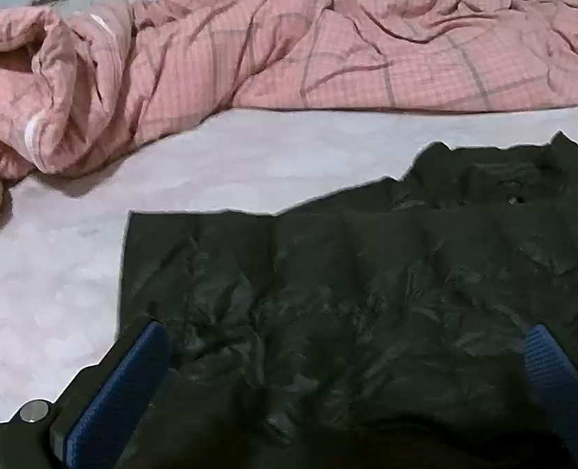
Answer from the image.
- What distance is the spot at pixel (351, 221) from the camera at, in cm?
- Roughly 27.7cm.
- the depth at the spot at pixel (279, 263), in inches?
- Its depth is about 9.5in.
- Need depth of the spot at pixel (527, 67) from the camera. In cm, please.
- I'd say 46.0cm.
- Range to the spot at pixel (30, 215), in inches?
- 17.5in, roughly.
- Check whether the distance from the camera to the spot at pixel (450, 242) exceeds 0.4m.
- no
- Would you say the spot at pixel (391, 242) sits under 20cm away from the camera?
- no
